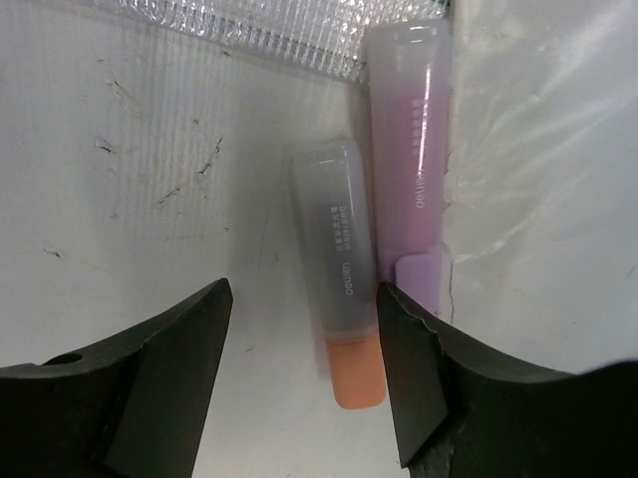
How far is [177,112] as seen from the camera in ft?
0.419

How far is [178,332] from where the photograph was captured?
93 millimetres

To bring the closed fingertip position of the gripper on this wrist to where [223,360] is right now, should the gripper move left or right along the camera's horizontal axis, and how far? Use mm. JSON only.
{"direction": "left", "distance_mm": 38}

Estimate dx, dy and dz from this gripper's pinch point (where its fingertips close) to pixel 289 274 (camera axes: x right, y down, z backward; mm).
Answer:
(-6, -4, -9)

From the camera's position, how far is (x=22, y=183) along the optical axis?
138mm

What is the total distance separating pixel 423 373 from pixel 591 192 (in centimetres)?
10.4

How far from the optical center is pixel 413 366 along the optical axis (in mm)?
90

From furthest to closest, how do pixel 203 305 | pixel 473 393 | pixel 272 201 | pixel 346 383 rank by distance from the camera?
pixel 346 383, pixel 272 201, pixel 203 305, pixel 473 393

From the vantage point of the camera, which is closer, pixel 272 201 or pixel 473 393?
pixel 473 393

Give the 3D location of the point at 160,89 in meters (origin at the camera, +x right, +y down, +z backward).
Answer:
(-0.051, -0.050, -0.124)

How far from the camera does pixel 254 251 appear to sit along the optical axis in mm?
153

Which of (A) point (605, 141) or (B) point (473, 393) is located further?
(A) point (605, 141)

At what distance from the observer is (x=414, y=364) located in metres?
0.089

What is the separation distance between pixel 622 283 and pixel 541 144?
7.8 cm

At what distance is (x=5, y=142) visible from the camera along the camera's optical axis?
13.1cm

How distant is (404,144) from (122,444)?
10.8cm

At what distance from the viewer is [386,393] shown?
0.628ft

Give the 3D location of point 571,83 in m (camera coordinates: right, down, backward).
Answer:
(0.078, -0.050, -0.119)

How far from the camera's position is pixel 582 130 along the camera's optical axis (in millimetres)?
126

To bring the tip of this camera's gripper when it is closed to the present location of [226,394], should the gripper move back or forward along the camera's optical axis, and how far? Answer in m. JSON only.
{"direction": "forward", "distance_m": 0.042}

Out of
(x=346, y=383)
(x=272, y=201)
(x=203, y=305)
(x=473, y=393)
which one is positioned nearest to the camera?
(x=473, y=393)

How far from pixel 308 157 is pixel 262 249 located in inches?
1.65

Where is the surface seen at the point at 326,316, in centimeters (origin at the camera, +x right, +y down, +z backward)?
(0.3, 2.8, -15.4)

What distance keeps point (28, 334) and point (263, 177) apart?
13.0cm

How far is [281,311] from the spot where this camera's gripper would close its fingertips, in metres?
0.024

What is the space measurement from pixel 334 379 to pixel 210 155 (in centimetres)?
10.5

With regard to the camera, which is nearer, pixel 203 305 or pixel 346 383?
pixel 203 305
